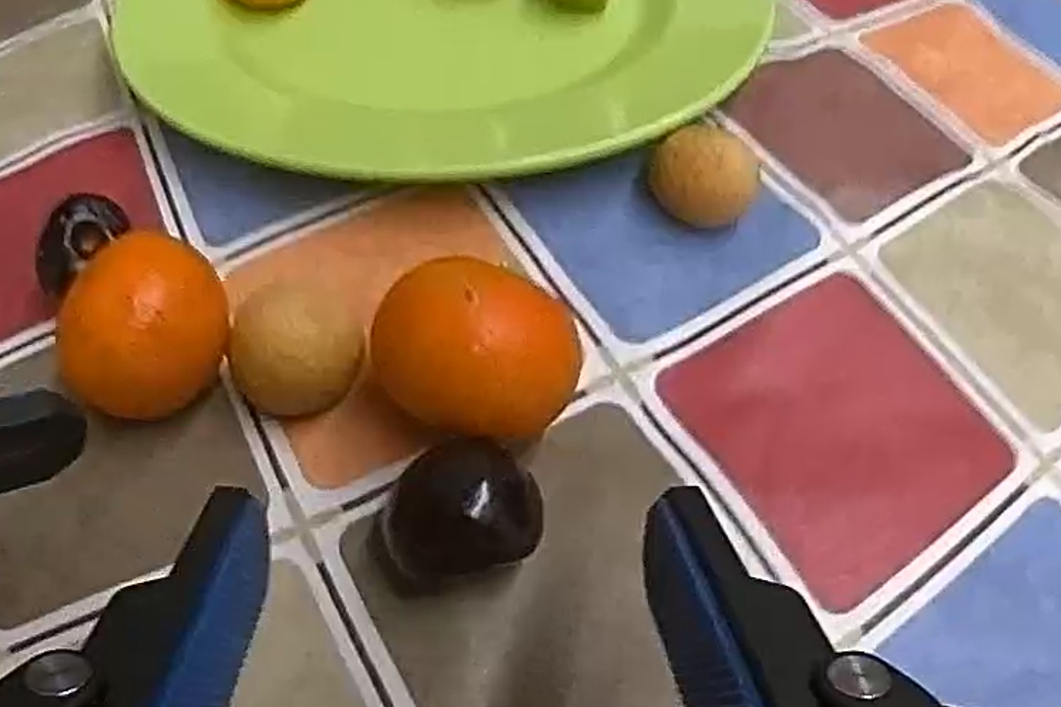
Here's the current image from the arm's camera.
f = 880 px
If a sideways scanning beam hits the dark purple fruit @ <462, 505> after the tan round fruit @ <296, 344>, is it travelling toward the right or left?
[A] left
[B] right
B
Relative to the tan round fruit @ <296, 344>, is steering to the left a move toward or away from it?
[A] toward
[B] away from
A
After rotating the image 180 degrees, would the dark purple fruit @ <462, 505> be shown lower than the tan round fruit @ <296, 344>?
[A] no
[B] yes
A
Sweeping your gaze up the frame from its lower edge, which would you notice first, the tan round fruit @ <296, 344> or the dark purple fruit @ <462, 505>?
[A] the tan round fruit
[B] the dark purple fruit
B
